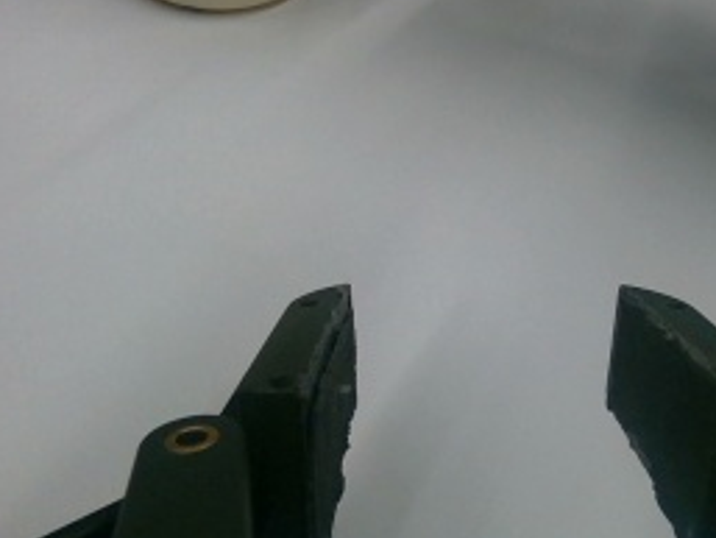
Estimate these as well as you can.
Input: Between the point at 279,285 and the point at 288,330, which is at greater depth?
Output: the point at 279,285
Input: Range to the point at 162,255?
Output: 23.3 centimeters
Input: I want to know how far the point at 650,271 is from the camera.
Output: 23.7 centimeters
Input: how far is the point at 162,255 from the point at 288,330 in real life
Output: 15.6 centimeters
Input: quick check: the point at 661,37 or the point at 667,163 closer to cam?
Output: the point at 667,163
